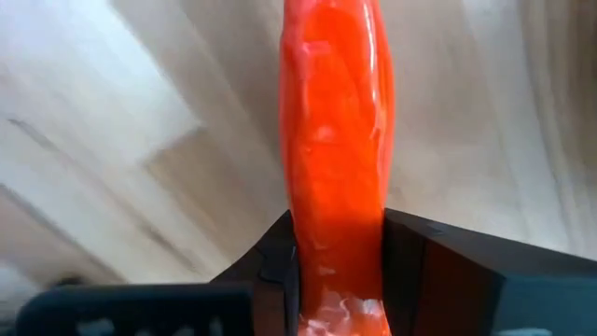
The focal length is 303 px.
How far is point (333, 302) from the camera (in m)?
0.080
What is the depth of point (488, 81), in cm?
9.8
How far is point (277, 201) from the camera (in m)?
0.123
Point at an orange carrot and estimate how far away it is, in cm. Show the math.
Position in the image: (333, 121)
Opposite edges: (284, 168), (389, 168)
Apparent size = 389 - 284 = 105 px
Real size ≈ 2.7 cm
Depth = focal length * real size / apparent size = 303 * 2.7 / 105 = 7.8 cm
